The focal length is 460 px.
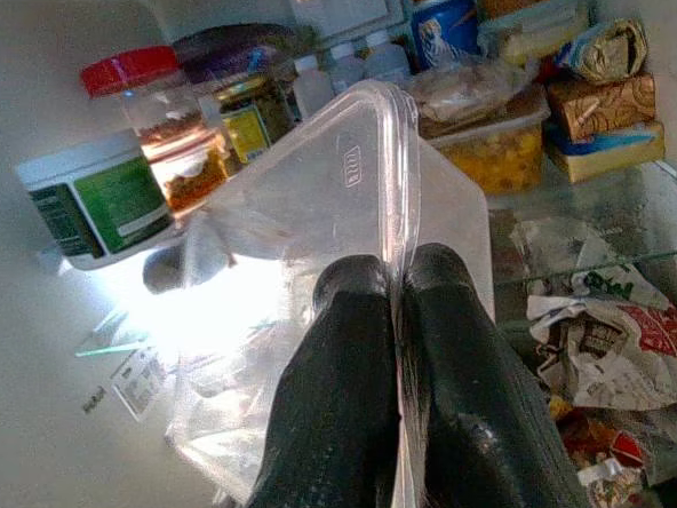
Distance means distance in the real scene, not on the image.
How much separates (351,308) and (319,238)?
8.5cm

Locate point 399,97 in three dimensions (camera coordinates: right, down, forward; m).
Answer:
(0.014, -0.036, 0.106)

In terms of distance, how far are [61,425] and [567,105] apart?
0.464m

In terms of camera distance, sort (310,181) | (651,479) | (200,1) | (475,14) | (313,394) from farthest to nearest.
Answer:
(200,1), (475,14), (651,479), (310,181), (313,394)

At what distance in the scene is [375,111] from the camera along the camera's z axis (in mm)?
111

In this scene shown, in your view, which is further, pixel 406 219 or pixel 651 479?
pixel 651 479

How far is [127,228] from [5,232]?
9.8cm

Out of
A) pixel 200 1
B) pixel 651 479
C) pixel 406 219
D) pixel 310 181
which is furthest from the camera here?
pixel 200 1

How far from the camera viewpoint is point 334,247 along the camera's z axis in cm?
15.4

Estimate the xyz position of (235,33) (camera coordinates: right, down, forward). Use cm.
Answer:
(-10.6, -22.5, 46.6)

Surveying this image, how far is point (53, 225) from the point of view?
1.123ft

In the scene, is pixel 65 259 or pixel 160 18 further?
pixel 160 18

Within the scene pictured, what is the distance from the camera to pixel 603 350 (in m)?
0.331

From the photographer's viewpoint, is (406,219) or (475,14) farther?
(475,14)

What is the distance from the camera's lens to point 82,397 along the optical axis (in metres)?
0.390

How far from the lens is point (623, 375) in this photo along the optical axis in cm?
31.7

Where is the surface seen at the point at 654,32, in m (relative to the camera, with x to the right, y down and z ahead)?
(0.215, -0.150, 0.305)

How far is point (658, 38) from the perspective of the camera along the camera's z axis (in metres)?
0.302

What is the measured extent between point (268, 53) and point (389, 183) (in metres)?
0.408

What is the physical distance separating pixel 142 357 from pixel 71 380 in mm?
68

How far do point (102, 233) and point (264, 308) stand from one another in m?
0.220

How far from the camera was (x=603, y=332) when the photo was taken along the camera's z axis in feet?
1.094

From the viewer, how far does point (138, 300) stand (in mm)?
439
